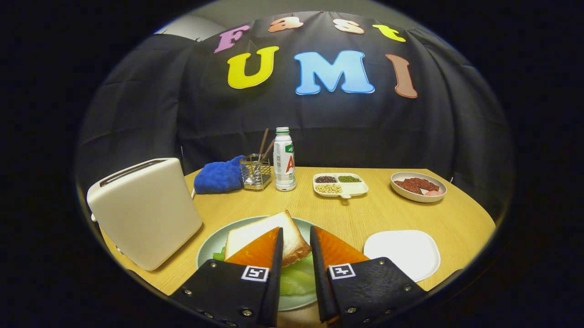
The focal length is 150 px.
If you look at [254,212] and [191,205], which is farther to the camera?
[254,212]

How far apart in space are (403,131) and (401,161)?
16.0cm

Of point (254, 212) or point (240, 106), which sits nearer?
point (254, 212)

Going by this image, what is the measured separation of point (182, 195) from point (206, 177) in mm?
243

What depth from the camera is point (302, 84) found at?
0.55 metres

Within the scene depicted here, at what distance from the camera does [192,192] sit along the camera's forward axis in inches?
16.01

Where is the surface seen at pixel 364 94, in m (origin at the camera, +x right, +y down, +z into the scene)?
(0.285, -0.364, 0.509)

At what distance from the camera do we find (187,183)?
1.579 feet

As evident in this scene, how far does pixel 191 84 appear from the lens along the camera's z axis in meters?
0.63

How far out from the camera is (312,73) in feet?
1.71

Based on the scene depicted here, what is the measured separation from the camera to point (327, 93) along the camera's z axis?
1.776ft

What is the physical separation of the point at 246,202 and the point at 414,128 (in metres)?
0.77

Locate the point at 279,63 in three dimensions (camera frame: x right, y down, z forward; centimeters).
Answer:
(-8.3, -58.9, 53.3)

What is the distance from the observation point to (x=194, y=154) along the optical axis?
793 mm

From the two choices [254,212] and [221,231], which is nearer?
[221,231]

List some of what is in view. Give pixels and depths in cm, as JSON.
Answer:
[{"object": "pale green plate", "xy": [211, 246], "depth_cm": 17.9}, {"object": "wooden table", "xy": [388, 214], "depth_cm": 27.6}]

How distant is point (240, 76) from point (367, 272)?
34.50 inches

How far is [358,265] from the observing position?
0.06m
